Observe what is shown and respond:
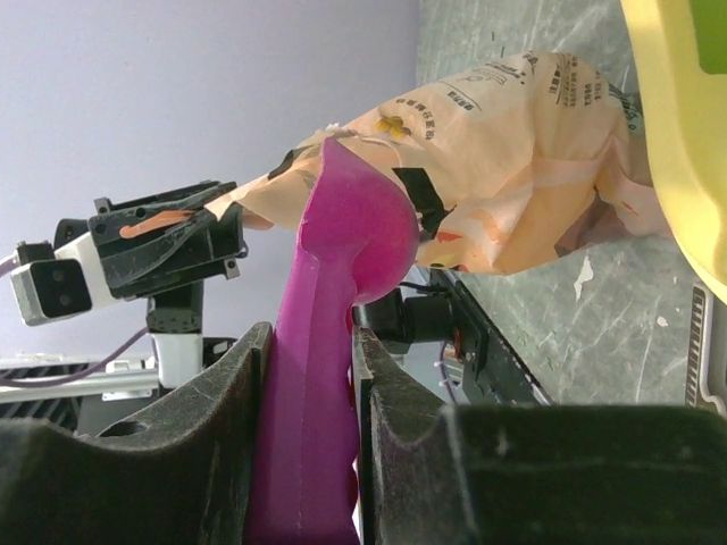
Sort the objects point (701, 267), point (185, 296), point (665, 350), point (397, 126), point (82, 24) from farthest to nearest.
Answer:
point (82, 24) → point (185, 296) → point (665, 350) → point (397, 126) → point (701, 267)

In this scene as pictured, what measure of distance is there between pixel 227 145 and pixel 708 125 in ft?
2.47

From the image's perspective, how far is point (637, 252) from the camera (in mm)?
328

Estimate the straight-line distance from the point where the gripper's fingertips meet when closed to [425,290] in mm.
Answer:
557

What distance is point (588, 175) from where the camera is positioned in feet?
0.93

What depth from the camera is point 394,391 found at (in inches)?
3.52

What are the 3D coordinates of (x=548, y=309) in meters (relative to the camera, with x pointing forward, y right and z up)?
(0.445, 0.163, -0.033)

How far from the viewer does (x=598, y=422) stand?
3.4cm

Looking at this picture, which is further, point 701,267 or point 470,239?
point 470,239

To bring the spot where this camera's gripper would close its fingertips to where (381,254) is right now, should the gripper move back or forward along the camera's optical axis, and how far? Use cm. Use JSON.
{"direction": "forward", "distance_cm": 3.3}

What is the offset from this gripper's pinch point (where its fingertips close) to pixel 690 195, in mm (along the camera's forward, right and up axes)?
(8, 115, 42)

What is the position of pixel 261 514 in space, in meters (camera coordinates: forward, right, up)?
(0.088, -0.018, -0.044)

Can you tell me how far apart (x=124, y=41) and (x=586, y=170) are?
724 mm

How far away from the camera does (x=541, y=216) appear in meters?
0.30

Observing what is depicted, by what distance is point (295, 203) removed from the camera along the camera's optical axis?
0.28 m

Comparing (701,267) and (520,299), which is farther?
(520,299)

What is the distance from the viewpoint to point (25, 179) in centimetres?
79.7

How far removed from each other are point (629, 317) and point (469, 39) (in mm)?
379

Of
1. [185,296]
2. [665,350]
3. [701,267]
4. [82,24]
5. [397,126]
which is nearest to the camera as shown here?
[701,267]

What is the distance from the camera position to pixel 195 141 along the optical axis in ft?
2.62

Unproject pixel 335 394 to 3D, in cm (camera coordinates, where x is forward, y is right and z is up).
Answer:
(11.2, -0.6, -2.8)

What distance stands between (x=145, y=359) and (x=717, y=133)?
1.02 metres

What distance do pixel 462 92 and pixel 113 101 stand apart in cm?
69.6

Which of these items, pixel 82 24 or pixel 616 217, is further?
pixel 82 24

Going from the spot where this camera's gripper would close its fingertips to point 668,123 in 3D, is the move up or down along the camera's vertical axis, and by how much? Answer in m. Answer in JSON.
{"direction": "up", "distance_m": 0.065}

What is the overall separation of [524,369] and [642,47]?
0.38 meters

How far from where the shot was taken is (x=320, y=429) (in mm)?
103
